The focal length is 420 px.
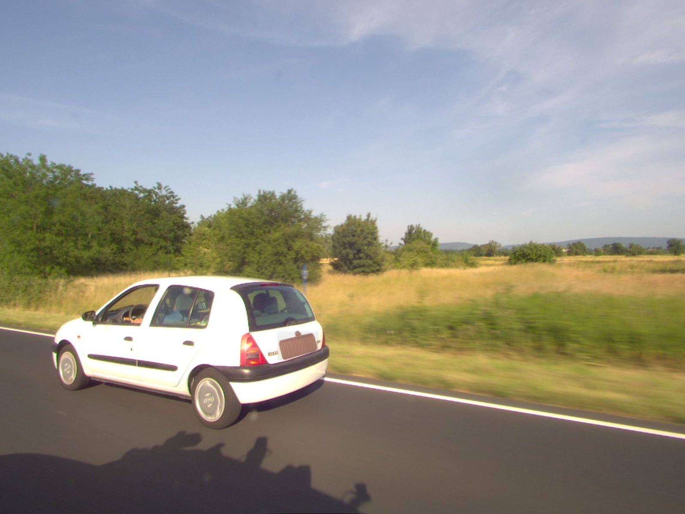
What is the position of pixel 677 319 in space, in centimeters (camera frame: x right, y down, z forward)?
(727, 131, 964)

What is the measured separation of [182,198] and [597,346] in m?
58.1

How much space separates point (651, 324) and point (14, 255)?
3524 cm

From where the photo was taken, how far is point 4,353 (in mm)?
7117

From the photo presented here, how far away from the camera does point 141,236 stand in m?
49.8

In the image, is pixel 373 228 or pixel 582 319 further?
pixel 373 228

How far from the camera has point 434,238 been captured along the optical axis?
65.8 m

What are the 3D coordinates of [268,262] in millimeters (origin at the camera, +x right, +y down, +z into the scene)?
(-5069, 345, 28243)

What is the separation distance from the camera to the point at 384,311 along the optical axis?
1219 cm

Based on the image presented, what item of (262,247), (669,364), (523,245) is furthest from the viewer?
(523,245)

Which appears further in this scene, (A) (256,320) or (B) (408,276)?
(B) (408,276)

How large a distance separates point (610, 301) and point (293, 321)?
425 inches

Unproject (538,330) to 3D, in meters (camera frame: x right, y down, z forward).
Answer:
(4.21, 1.52, 9.33)

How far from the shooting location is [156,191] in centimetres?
5857

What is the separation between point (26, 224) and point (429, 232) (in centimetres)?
5471

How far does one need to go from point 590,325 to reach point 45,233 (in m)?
32.7

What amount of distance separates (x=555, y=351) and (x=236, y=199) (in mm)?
25294

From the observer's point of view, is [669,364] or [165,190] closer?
[669,364]

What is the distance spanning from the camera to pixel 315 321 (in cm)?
358

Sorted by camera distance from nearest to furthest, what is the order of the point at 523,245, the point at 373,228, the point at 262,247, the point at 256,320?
the point at 256,320
the point at 262,247
the point at 373,228
the point at 523,245

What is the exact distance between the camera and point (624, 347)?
8.41 m

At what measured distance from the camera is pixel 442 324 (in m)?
10.4

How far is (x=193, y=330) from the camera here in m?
4.06
